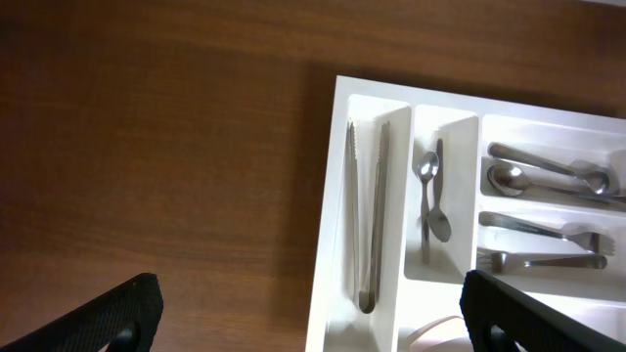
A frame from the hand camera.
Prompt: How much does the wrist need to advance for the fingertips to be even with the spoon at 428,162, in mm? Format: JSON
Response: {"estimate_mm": 299}

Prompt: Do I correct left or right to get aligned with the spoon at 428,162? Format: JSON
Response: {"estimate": "right"}

